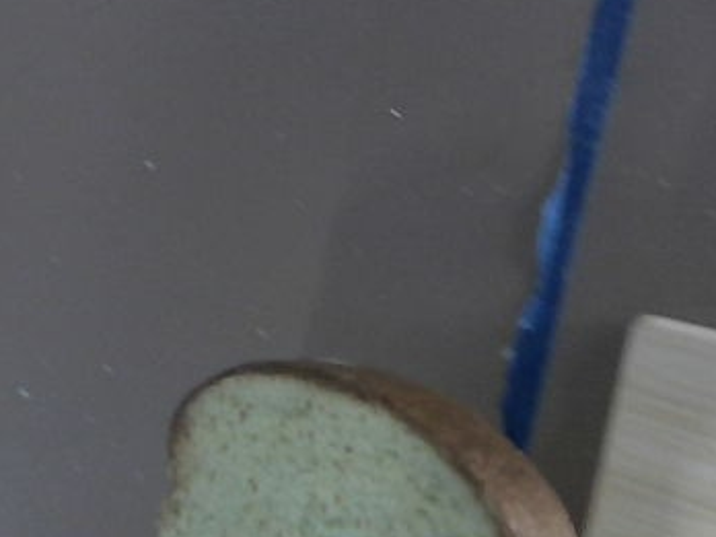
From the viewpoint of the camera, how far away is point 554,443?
237mm

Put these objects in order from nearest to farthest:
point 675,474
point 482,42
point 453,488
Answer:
point 453,488 < point 675,474 < point 482,42

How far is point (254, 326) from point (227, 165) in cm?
5.2

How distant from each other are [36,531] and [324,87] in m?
0.182

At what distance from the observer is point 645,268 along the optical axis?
9.00 inches

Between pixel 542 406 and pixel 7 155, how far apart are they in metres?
0.225

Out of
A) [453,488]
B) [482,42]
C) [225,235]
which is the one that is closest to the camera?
[453,488]

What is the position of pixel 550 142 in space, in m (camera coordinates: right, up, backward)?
(0.050, 0.033, -0.245)

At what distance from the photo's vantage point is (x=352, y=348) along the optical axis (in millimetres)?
273

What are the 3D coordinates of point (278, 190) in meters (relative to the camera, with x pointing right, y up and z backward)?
(-0.024, 0.024, -0.292)

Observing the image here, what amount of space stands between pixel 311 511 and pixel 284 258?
4.93 inches

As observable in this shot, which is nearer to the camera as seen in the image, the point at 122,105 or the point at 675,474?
the point at 675,474

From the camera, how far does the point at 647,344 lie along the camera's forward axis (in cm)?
21.2

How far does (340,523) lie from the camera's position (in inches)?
6.66

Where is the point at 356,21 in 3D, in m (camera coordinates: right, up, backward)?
(0.000, 0.073, -0.281)

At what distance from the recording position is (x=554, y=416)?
23.8 cm

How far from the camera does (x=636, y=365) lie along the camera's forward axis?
0.213 metres

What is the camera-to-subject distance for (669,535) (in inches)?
8.10

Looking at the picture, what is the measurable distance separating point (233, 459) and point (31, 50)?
0.227 m

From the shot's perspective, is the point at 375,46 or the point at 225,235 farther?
the point at 225,235

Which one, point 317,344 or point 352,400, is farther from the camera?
point 317,344

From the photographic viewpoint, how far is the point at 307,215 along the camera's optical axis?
0.286 metres

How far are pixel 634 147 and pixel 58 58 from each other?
0.215 m
